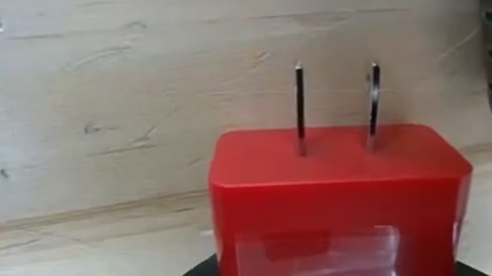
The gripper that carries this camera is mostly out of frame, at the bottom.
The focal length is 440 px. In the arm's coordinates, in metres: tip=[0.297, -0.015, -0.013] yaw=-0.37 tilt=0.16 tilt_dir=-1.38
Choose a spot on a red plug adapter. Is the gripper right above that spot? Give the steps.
Red plug adapter: at (335, 261)
Going straight down, the gripper lands at: (332, 267)
Gap right in the image ≈ -0.004 m
Gap up in the image ≈ 0.020 m
Image right, in the arm's axes = (cos(yaw), sin(yaw)) = (cos(-0.37), sin(-0.37)) = (0.932, -0.362)
Image up, in the arm's axes = (-sin(yaw), cos(yaw)) = (0.362, 0.932)
Move = gap right * image right + gap up * image up = -0.004 * (0.932, -0.362) + 0.020 * (0.362, 0.932) = (0.004, 0.020) m
New position = tip + move = (0.297, -0.015) + (0.004, 0.020) = (0.301, 0.005) m
Length of the move = sqrt(0.004^2 + 0.020^2) = 0.02040 m
Lined up (within 0.02 m)? 0.02040 >= 0.02, so no
